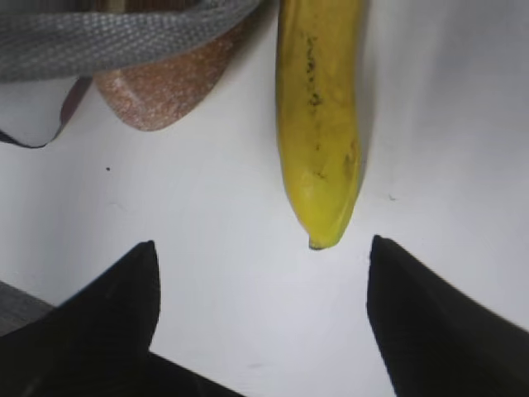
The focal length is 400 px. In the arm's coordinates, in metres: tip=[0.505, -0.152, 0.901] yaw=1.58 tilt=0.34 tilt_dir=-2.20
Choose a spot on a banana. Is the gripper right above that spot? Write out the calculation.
Banana: at (318, 116)
Spot straight below the gripper: (302, 202)
Error right in the picture ≈ 0.006 m
Error up in the picture ≈ 0.041 m
Picture right, in the arm's axes = (cos(yaw), sin(yaw)) = (cos(1.58), sin(1.58)) = (-0.009, 1.000)
Picture up, in the arm's axes = (-sin(yaw), cos(yaw)) = (-1.000, -0.009)
Move = error right * picture right + error up * picture up = 0.006 * (-0.009, 1.000) + 0.041 * (-1.000, -0.009) = (-0.041, 0.006) m
Goal = tip + move = (0.505, -0.152) + (-0.041, 0.006) = (0.464, -0.146) m
Distance to move = sqrt((-0.041)^2 + 0.006^2) = 0.041 m
Lined up (within 0.02 m)? 0.041 >= 0.02, so no
